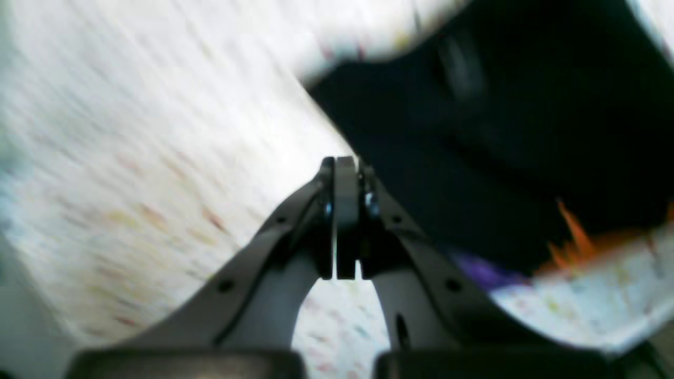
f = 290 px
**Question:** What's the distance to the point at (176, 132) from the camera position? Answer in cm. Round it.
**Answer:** 27cm

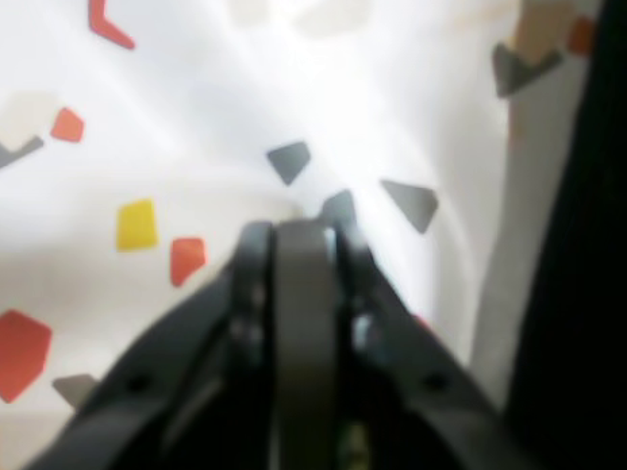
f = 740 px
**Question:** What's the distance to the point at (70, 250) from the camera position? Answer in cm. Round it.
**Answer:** 13cm

